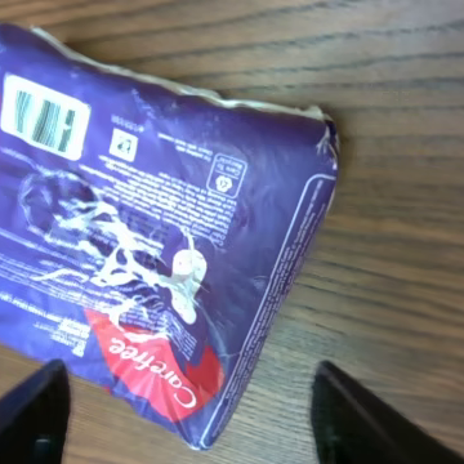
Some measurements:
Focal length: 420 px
Prompt: Can you estimate how wide the barcode at pixel x=44, y=116 actually is, in cm? A rough figure will do. Number only.
Response: 2

Prompt: Give me the range from the camera to the purple packet at pixel x=154, y=186. (in cm) A rough figure will do. Number only.
Response: 13

Prompt: So how far is the purple packet at pixel x=154, y=186 from the barcode at pixel x=44, y=116, in cm? A rough figure will do. Number only.
Response: 4

